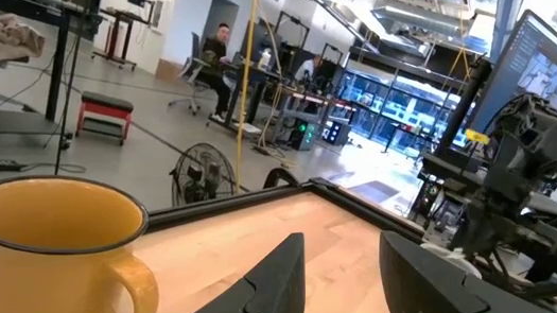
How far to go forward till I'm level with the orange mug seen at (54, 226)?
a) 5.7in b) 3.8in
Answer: a
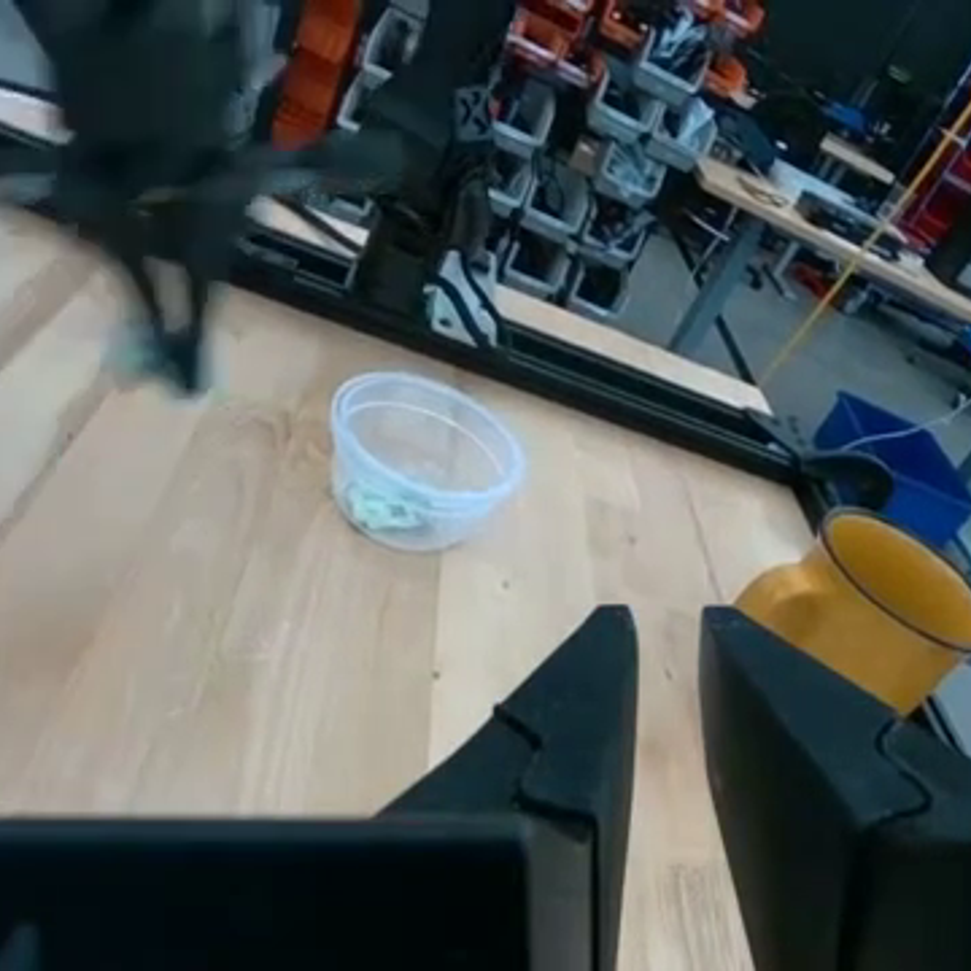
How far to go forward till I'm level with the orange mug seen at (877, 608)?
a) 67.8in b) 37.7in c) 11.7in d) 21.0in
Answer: c
